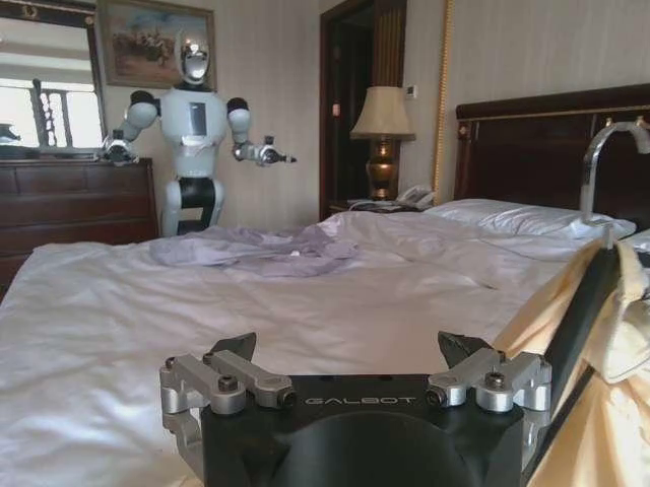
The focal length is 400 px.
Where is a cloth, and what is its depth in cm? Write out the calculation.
Pixel: (301, 253)
Endpoints: (151, 252), (355, 250)
Apparent size = sqrt((355 - 151)**2 + (252 - 250)**2) = 204 px
Physical size ~ 61.2 cm
Depth = focal length * physical size / apparent size = 400 * 61.2 / 204 = 120.0 cm
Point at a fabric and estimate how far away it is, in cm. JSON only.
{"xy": [500, 217], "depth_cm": 174.4}
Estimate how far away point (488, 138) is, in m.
2.163
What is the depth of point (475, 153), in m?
2.244
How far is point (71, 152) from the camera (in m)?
2.741
